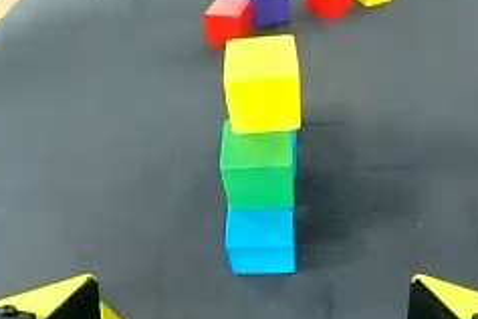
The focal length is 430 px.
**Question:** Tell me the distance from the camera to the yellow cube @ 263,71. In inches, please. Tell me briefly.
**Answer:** Looks like 6.6 inches.

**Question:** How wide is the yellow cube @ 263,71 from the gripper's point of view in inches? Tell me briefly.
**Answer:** 1.2 inches or so.

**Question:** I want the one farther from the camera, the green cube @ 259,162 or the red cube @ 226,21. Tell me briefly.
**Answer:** Farther: the red cube

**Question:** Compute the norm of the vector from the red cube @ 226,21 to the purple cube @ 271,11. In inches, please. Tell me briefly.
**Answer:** Roughly 1.8 inches.

